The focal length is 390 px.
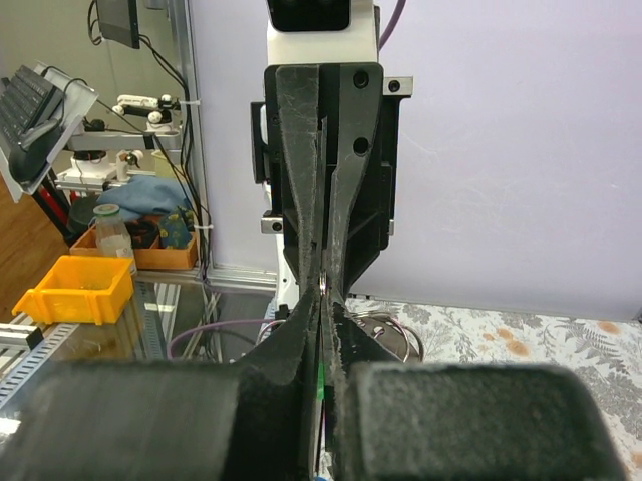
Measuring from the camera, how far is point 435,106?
717 millimetres

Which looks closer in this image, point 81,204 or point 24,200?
point 81,204

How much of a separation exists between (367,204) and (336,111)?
0.166ft

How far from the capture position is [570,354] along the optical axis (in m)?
0.733

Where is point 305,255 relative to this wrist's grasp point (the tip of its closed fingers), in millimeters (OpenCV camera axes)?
(-7, -14, 15)

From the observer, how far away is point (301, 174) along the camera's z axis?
0.181 meters

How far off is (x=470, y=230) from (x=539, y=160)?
0.610ft

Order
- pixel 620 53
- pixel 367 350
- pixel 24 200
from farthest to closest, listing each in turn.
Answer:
pixel 24 200 → pixel 620 53 → pixel 367 350

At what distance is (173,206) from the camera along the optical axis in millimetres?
1004

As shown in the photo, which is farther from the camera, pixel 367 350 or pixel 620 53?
pixel 620 53

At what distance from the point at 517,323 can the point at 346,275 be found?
738mm

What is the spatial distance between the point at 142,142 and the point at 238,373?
0.825m

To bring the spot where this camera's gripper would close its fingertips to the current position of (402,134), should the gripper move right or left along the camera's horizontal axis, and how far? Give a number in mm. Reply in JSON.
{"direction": "right", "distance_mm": 149}

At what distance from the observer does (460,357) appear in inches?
27.98

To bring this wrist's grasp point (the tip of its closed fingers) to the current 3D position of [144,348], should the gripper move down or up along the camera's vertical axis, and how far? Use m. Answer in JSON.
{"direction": "down", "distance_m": 0.164}

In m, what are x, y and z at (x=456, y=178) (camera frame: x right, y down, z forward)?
(0.263, -0.132, 0.779)

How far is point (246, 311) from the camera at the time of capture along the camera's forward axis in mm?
814

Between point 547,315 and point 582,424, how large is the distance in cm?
93.3

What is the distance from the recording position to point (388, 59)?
2.250 ft

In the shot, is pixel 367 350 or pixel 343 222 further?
pixel 343 222

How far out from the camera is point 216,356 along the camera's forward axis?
0.687 metres

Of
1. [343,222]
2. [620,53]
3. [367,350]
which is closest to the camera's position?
[367,350]

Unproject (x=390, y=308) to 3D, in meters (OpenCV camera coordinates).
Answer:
(0.139, 0.133, 0.827)

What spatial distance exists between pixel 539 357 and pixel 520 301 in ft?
0.679

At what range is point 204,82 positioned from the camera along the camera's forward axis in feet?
2.362

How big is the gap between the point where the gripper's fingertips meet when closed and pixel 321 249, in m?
0.025

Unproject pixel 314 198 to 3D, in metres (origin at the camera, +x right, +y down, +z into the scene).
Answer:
(-0.004, -0.021, 0.175)
